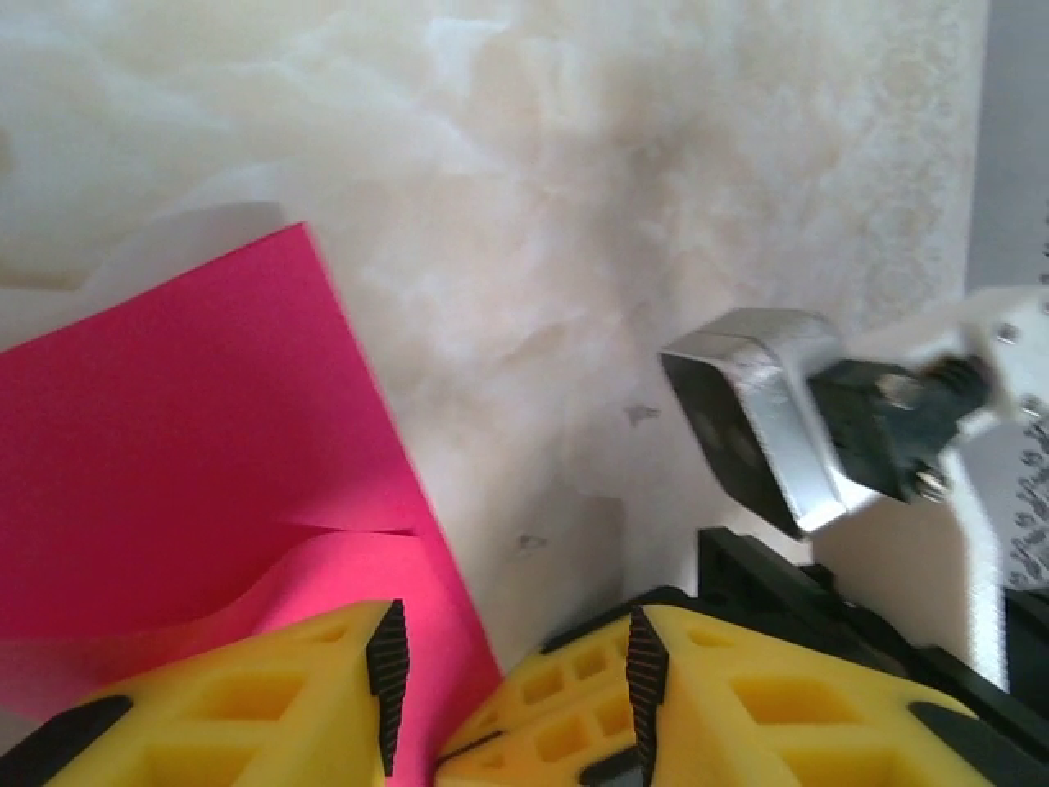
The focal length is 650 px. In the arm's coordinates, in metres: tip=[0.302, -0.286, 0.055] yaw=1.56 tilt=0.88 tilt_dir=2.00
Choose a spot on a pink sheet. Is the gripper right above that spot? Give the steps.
Pink sheet: at (208, 487)
Spot straight below the gripper: (368, 568)
Gap right in the image ~ -0.027 m
Gap up in the image ~ 0.021 m
Image right, in the arm's axes = (cos(yaw), sin(yaw)) = (cos(1.56), sin(1.56)) = (0.011, 1.000)
Image up, in the arm's axes = (-sin(yaw), cos(yaw)) = (-1.000, 0.011)
Move = gap right * image right + gap up * image up = -0.027 * (0.011, 1.000) + 0.021 * (-1.000, 0.011) = (-0.021, -0.027) m
Target = tip + move = (0.302, -0.286) + (-0.021, -0.027) = (0.281, -0.313) m
Length of the move = sqrt((-0.021)**2 + (-0.027)**2) = 0.034 m
Lined up (within 0.02 m)? 0.034 >= 0.02, so no
